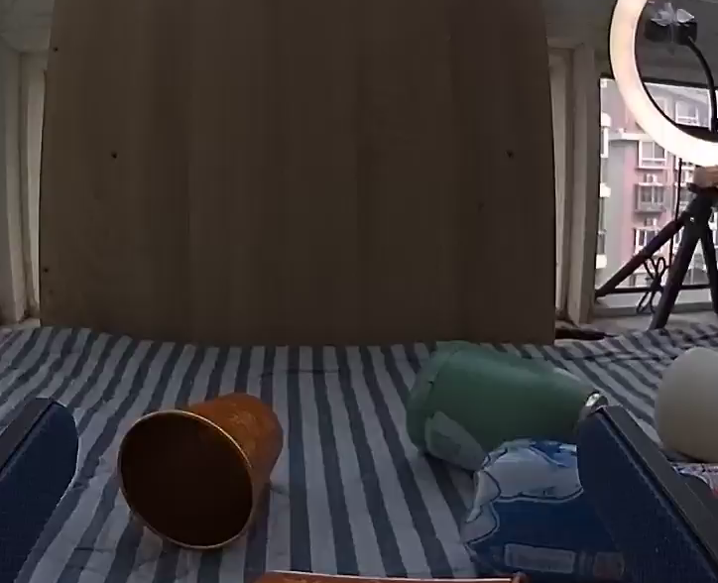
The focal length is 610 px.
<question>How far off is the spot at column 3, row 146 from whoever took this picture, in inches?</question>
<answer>25.0 in</answer>
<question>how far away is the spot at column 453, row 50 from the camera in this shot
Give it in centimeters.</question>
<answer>60.8 cm</answer>
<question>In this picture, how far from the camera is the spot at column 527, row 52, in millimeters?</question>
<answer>614 mm</answer>
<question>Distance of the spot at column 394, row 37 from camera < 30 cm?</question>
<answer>no</answer>
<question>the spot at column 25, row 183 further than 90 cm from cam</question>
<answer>no</answer>
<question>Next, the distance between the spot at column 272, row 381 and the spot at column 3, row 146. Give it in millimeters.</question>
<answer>449 mm</answer>
